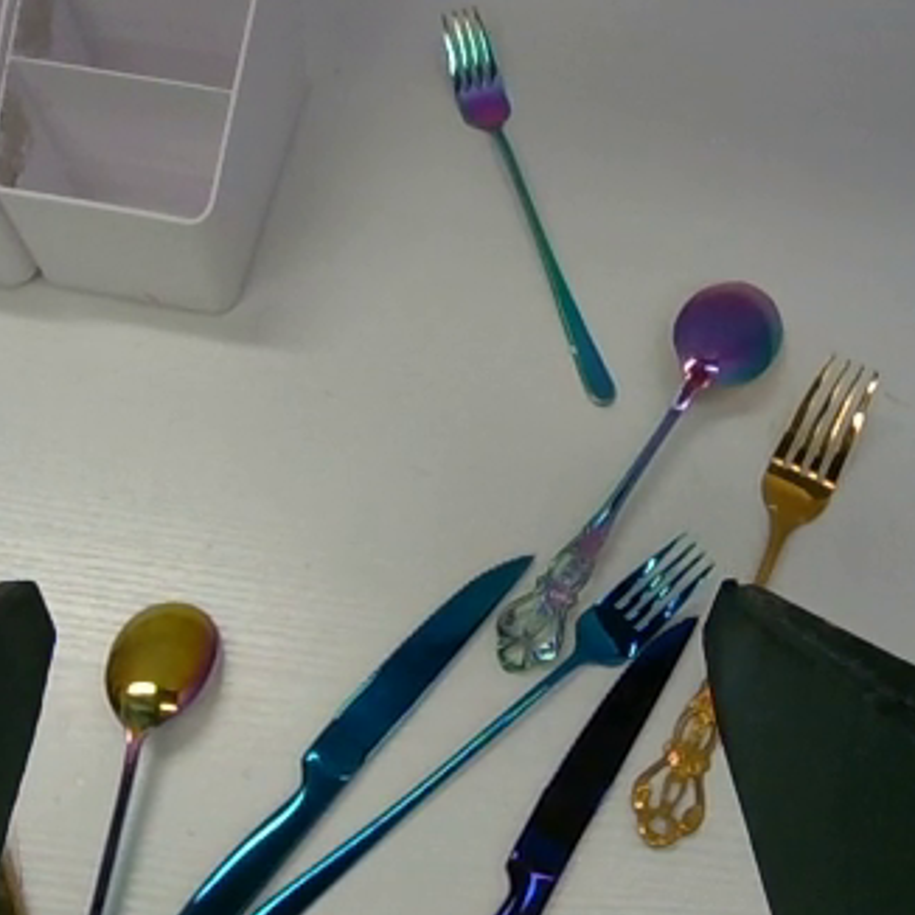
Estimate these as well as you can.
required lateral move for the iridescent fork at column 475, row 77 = Right
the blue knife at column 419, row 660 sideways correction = 18 mm to the right
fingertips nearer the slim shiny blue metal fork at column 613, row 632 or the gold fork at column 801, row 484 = The slim shiny blue metal fork
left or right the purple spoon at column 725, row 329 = Right
